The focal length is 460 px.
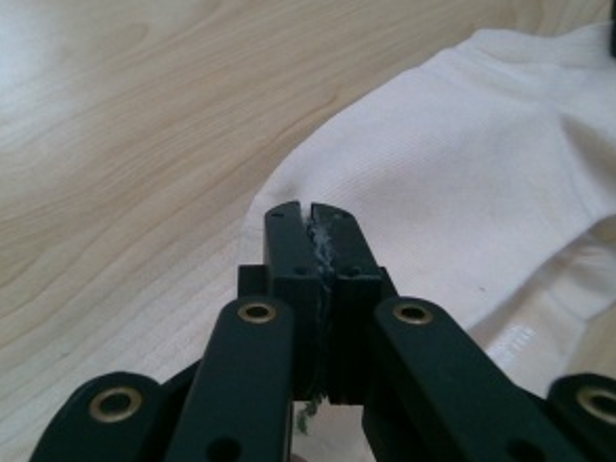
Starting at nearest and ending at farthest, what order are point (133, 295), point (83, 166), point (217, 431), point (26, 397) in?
point (217, 431) < point (26, 397) < point (133, 295) < point (83, 166)

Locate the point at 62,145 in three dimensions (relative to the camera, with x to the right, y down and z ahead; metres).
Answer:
(-0.099, -0.034, 0.174)

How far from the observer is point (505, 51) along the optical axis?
0.188m

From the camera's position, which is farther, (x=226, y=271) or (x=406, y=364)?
(x=226, y=271)

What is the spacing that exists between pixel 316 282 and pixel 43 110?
0.162 metres

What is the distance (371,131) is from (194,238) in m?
0.073

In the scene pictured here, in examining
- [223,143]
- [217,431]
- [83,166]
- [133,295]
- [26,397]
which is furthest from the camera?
[223,143]

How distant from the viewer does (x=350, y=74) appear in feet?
0.810

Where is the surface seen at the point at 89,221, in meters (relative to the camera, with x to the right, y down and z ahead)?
(-0.079, -0.003, 0.159)

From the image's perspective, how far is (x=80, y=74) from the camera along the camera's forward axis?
0.198 m

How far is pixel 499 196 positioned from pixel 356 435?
91 millimetres

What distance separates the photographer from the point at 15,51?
19.7 cm

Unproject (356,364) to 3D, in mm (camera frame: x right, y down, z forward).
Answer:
(9, 25, 86)

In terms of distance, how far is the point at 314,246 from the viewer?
97 mm

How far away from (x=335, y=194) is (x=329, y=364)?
6.1 centimetres

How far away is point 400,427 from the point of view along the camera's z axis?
0.070m

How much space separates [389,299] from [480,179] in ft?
0.309

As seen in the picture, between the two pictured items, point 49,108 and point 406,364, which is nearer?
point 406,364

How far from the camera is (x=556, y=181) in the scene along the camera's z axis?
169 mm

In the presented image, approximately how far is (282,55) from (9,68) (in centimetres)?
13.1

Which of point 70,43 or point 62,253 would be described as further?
point 70,43

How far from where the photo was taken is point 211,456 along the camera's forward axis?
49 mm

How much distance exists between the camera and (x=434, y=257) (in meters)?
0.146
